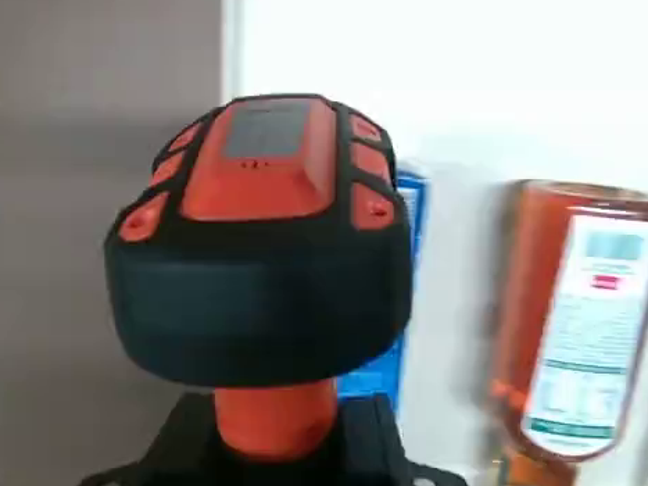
Distance, the surface at (285, 132) to the barcode scanner at (261, 247)?
~0.040 m

Tell me the depth offset from the barcode scanner at (261, 247) to the surface at (475, 433).
~0.248 m

How far is the surface at (168, 215) to the surface at (454, 167)?
~0.226 m

When you look at this picture and think about how far things are from the camera, which would you say is nearer, the surface at (168, 215) or the surface at (82, 29)?
The surface at (168, 215)

Need depth of the surface at (285, 132) from the camera.
~0.113 m

I'm trying to figure out if the surface at (236, 146) or the surface at (454, 167) is closer to the camera. Which?
The surface at (236, 146)

How far does the camera sit from the surface at (607, 428)?
~0.255 m

